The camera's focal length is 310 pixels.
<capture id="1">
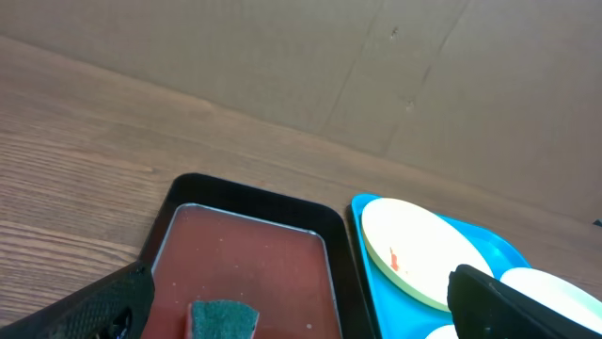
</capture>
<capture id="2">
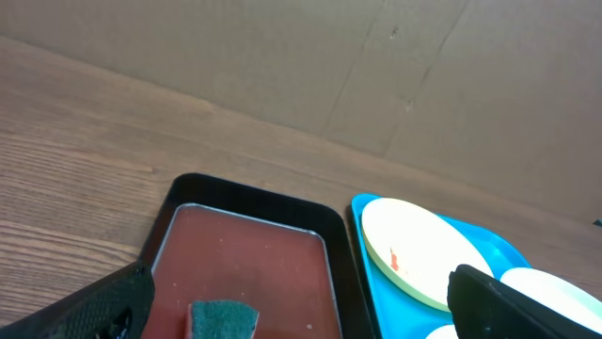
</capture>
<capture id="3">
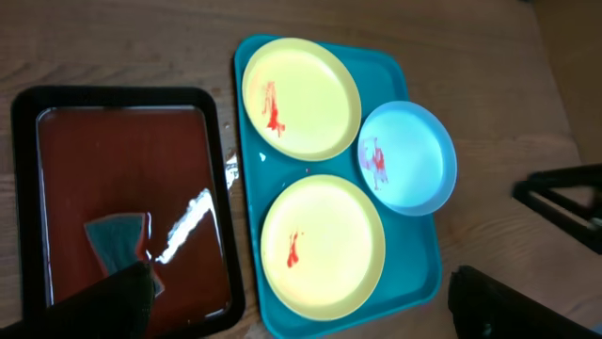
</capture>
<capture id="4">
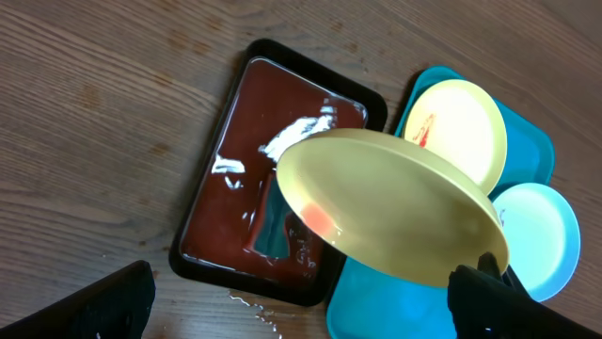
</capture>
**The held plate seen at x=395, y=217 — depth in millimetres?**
261

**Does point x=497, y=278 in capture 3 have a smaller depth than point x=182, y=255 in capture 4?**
nope

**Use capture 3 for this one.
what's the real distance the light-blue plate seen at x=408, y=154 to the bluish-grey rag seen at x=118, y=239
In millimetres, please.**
428

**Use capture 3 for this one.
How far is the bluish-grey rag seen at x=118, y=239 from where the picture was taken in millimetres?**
296

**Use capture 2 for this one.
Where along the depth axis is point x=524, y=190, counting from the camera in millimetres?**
755

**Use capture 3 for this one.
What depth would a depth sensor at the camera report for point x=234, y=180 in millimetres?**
388

